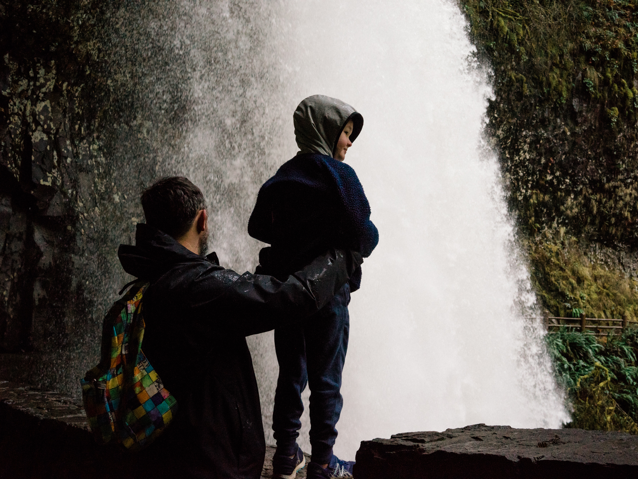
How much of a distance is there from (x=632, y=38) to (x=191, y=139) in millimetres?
12215

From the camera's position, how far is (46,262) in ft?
21.2

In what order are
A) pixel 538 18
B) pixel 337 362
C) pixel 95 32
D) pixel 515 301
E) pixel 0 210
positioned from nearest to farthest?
pixel 337 362, pixel 0 210, pixel 95 32, pixel 515 301, pixel 538 18

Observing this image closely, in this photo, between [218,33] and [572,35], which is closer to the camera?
[218,33]

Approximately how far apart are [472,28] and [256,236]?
11.5 meters

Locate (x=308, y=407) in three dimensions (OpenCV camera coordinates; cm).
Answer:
(-12, 180, 586)

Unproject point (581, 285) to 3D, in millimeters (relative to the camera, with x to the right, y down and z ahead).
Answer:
(6288, 1089, 12837)

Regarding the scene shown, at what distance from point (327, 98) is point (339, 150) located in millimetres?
197

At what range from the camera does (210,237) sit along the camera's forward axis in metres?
6.96

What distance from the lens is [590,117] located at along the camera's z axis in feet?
44.2

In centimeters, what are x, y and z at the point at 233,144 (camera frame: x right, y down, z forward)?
(-117, -131, 749)

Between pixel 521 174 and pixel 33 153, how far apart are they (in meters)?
10.9

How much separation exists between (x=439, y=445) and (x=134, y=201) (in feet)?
22.4

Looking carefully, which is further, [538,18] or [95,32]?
[538,18]

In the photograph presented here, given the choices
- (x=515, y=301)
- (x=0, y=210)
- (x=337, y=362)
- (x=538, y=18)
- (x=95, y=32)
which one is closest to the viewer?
(x=337, y=362)

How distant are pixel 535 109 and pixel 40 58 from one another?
10746mm

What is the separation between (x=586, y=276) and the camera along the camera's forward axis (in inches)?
514

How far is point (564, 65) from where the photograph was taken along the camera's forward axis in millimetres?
13250

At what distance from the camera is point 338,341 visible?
6.60ft

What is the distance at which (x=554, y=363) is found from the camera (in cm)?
963

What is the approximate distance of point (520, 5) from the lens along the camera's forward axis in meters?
12.9

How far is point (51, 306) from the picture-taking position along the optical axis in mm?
6501
